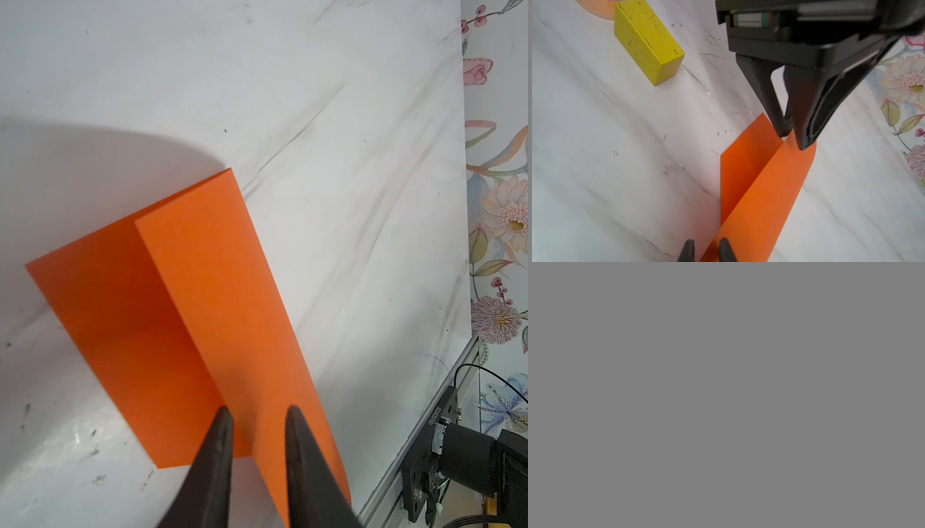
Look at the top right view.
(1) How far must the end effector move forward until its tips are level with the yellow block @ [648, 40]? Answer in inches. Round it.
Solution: Looks like 4 in.
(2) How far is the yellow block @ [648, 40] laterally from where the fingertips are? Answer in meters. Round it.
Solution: Close to 0.05 m to the left.
